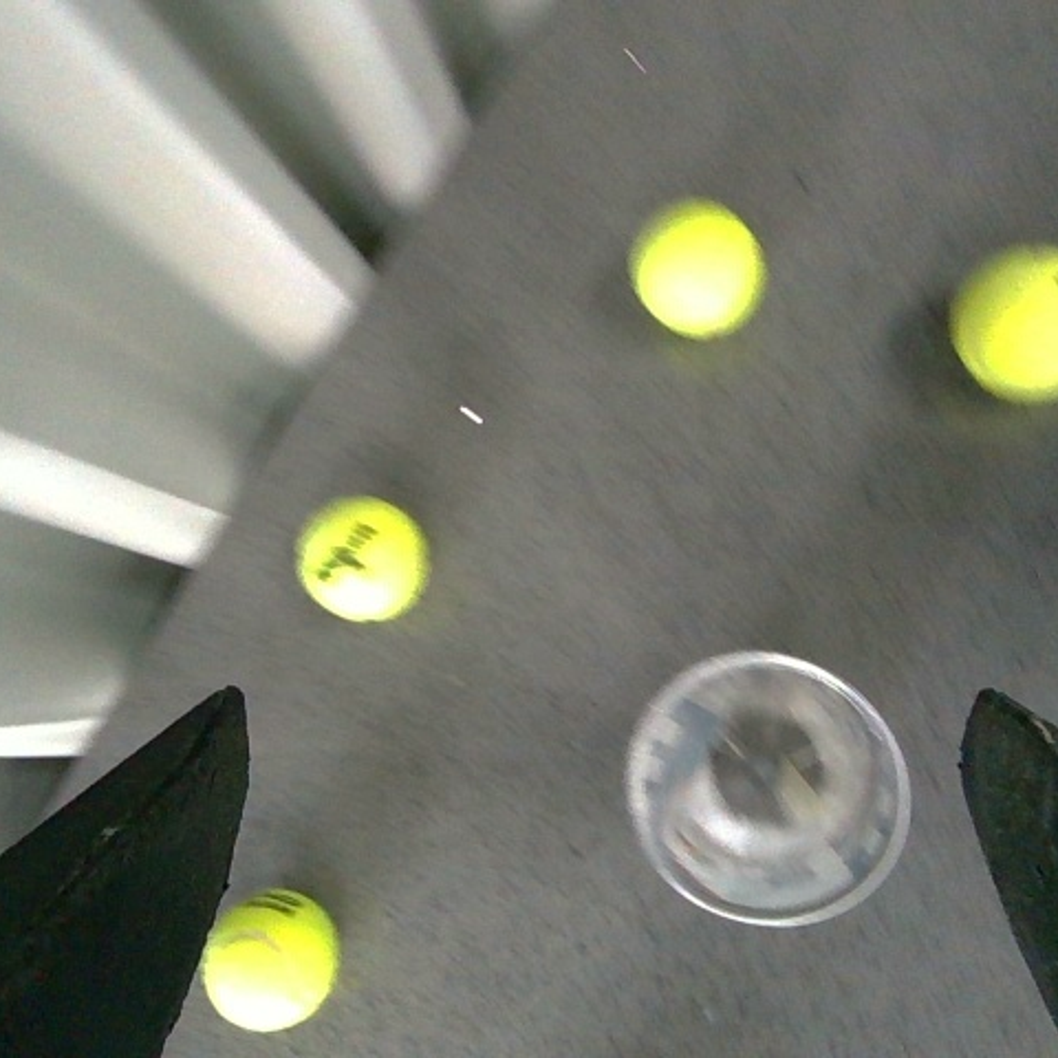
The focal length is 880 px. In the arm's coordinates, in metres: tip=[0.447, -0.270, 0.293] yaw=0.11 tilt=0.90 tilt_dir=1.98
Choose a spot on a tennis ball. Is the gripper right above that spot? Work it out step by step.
Tennis ball: pixel (1032, 314)
Spot straight below the gripper: (772, 813)
Error right in the image ~ 0.136 m
Error up in the image ~ 0.218 m
Image right, in the arm's axes = (cos(yaw), sin(yaw)) = (cos(0.11), sin(0.11)) = (0.994, 0.110)
Image up, in the arm's axes = (-sin(yaw), cos(yaw)) = (-0.110, 0.994)
Move = error right * image right + error up * image up = 0.136 * (0.994, 0.110) + 0.218 * (-0.110, 0.994) = (0.111, 0.232) m
Goal = tip + move = (0.447, -0.270) + (0.111, 0.232) = (0.558, -0.038) m
Length of the move = sqrt(0.111**2 + 0.232**2) = 0.257 m
Lined up (within 0.02 m)? 0.257 >= 0.02, so no
